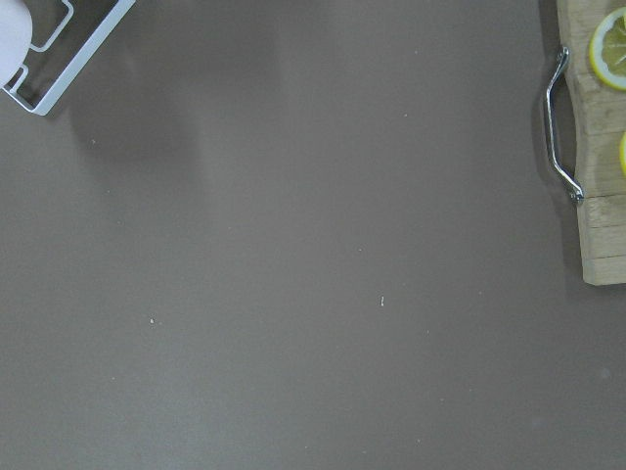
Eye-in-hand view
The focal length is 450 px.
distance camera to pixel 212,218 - 36.1 cm
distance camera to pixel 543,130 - 34.2 cm
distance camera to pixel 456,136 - 34.6 cm
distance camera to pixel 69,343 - 37.2 cm
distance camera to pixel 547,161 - 34.3 cm
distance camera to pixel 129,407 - 37.1 cm
